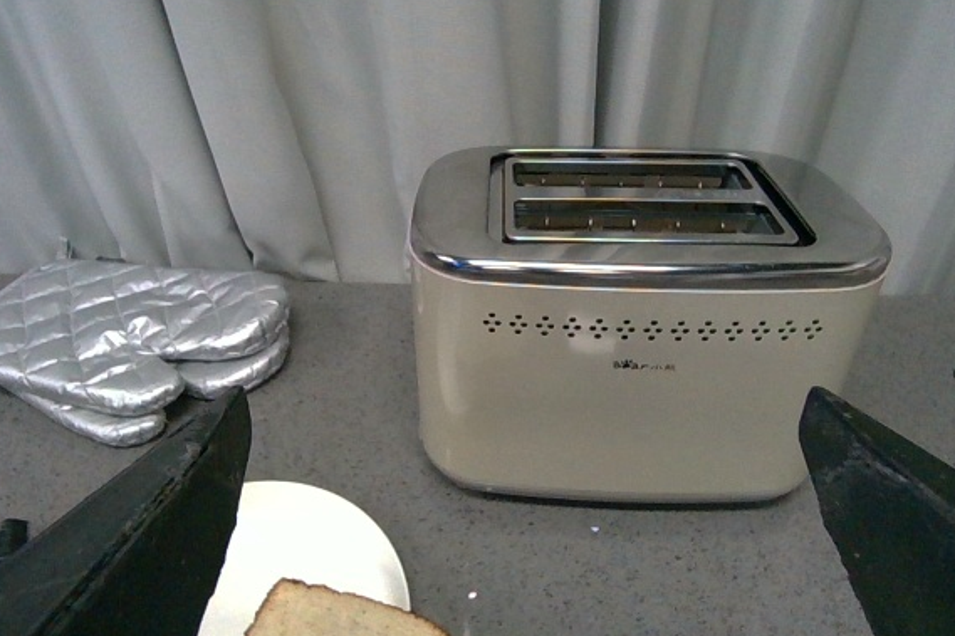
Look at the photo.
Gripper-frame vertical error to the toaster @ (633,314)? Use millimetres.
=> Shift 121 mm down.
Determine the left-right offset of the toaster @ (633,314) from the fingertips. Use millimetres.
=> 78 mm right or so.
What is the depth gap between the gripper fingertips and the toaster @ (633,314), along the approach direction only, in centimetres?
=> Roughly 19.5 cm.
